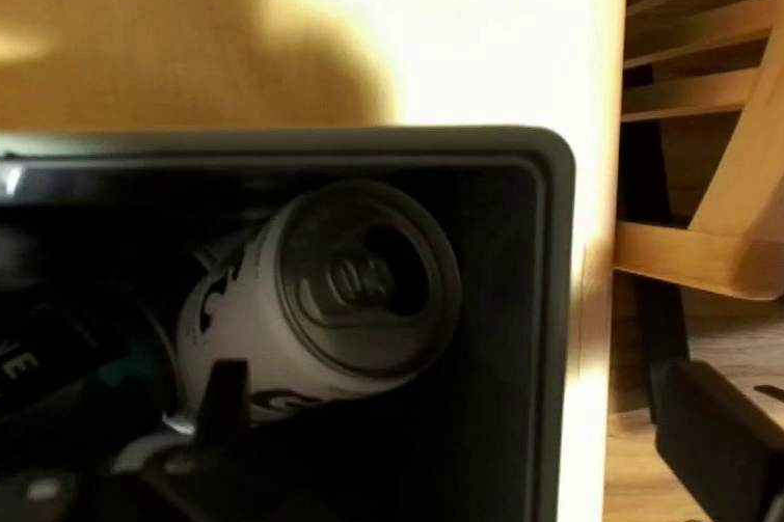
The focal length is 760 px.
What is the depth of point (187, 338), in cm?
24.5
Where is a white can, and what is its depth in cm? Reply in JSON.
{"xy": [328, 304], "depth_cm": 19.1}
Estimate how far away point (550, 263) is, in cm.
14.6
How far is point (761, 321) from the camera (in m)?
1.320
